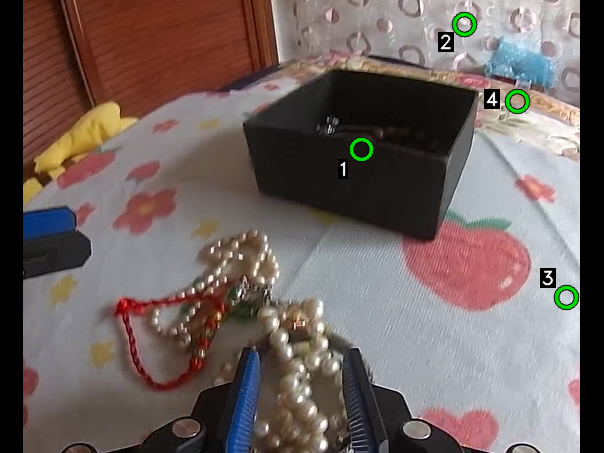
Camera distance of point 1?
around 18.8 cm
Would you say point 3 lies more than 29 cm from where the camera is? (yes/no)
no
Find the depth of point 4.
around 104.7 cm
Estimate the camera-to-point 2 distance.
around 161.4 cm
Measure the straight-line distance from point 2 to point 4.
around 88.7 cm
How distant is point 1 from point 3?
around 14.2 cm
